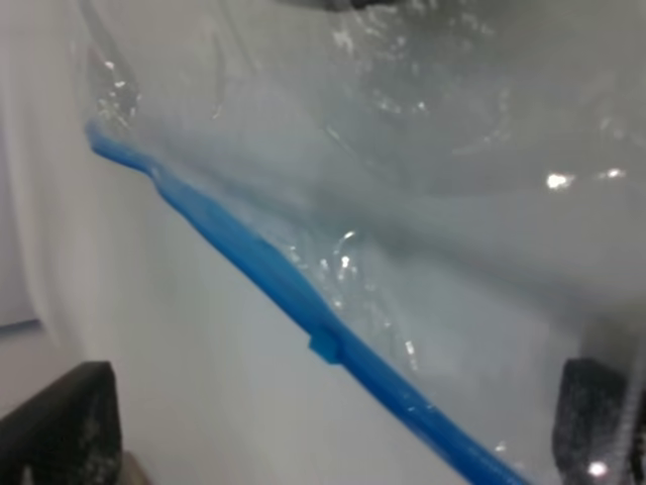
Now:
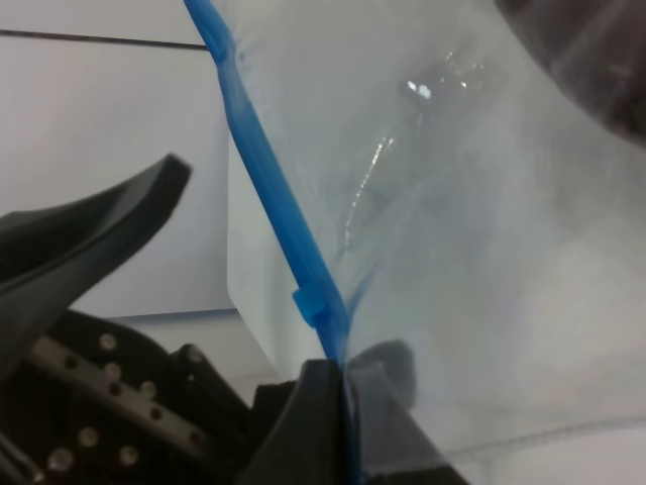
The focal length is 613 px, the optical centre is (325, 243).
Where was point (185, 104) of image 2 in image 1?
out of view
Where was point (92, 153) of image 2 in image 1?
out of view
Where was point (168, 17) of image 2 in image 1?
out of view
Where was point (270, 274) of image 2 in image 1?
[51, 283]
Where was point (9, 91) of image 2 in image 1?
out of view
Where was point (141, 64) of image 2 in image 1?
out of view
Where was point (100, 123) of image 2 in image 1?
out of view
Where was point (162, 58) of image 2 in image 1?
out of view
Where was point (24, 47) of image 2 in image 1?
out of view
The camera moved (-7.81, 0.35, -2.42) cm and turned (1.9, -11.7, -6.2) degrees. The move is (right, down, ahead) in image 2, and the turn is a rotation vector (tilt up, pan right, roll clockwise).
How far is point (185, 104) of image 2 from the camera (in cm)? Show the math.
Match in image 1: out of view, so can't triangulate
Estimated depth ≈ 79.6 cm
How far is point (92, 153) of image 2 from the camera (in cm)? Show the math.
Match in image 1: out of view, so can't triangulate
Estimated depth ≈ 79.0 cm
